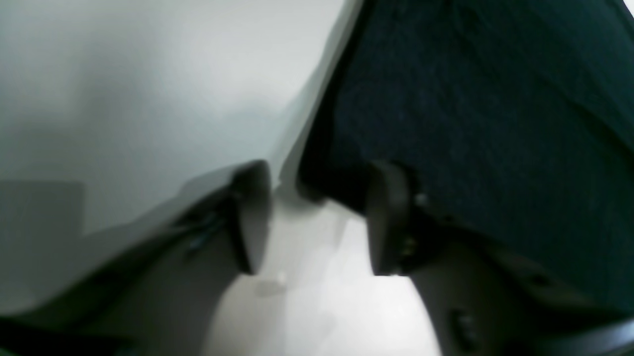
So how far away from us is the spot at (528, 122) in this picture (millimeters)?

I'd estimate 183 millimeters.

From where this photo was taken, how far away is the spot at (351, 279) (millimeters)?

I'd estimate 140 millimeters.

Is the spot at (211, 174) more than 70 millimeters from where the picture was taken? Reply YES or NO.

YES

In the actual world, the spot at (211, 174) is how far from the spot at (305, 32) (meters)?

approx 0.081 meters

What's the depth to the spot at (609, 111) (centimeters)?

20.5 centimeters.

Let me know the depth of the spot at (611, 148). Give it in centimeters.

I'd estimate 20.5 centimeters.

